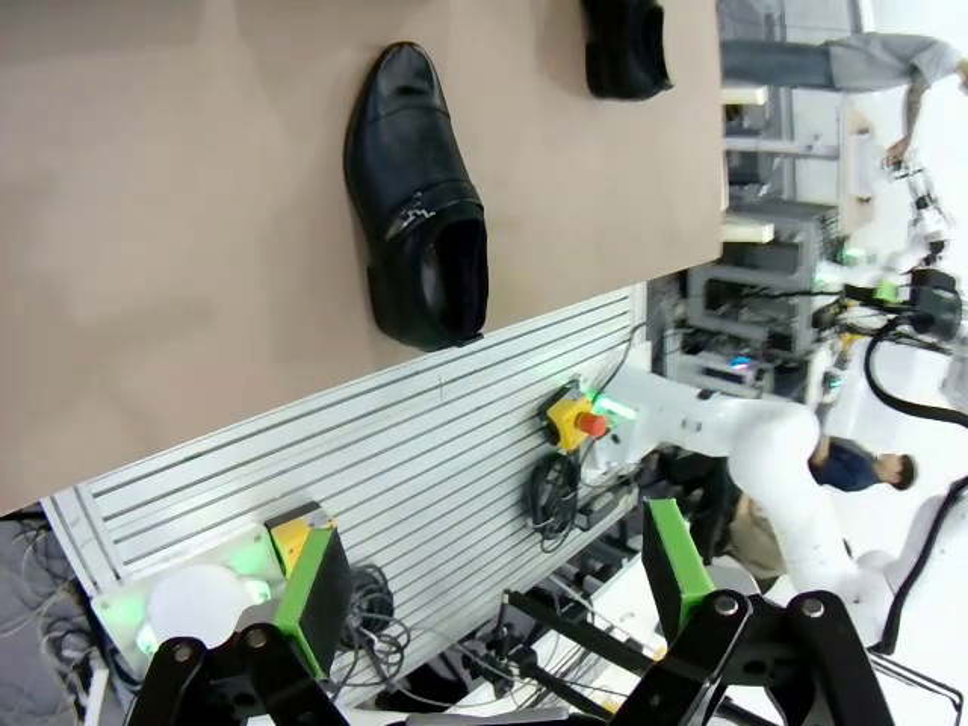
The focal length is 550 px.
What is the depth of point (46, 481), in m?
0.317
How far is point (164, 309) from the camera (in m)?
0.362
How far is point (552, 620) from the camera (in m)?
0.728
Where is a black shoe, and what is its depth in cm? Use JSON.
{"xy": [412, 189], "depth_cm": 42.0}
